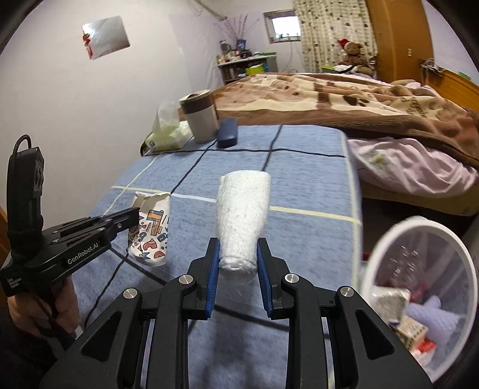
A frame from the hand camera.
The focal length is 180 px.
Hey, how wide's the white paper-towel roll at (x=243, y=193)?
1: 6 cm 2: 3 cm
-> 2
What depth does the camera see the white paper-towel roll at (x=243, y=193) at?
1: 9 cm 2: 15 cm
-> 2
